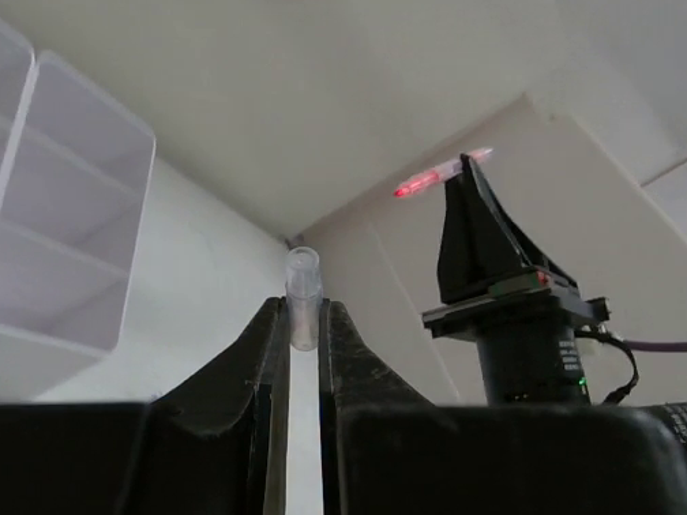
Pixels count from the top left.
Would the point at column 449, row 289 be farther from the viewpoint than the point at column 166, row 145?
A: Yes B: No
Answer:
B
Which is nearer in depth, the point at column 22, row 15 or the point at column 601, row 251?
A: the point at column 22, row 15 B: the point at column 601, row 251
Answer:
A
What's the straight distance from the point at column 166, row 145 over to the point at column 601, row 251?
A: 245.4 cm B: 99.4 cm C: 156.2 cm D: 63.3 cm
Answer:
D
